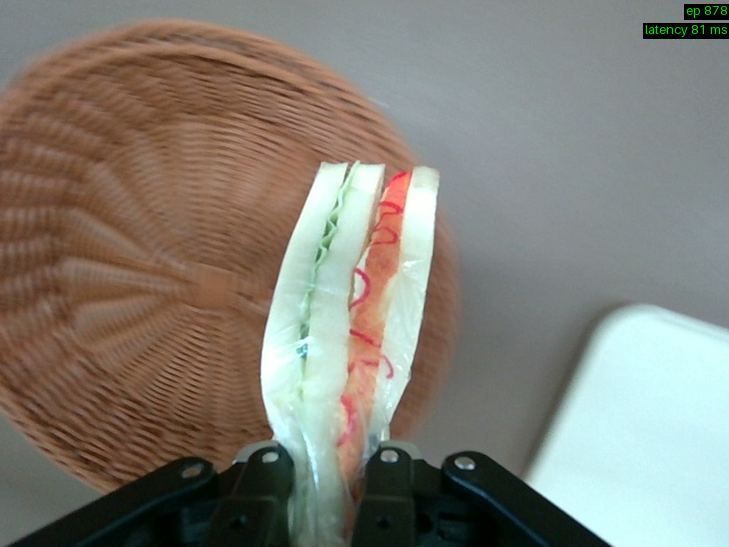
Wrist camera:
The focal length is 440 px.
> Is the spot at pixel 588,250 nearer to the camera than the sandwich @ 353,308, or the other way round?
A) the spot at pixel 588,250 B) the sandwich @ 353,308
B
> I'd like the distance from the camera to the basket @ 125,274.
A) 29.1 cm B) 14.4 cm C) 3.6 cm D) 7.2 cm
A
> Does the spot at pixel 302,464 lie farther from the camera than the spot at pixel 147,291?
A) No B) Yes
A
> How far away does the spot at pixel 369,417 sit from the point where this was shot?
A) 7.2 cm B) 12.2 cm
B
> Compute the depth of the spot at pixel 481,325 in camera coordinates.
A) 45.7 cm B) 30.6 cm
B
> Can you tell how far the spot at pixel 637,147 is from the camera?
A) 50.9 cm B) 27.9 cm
B
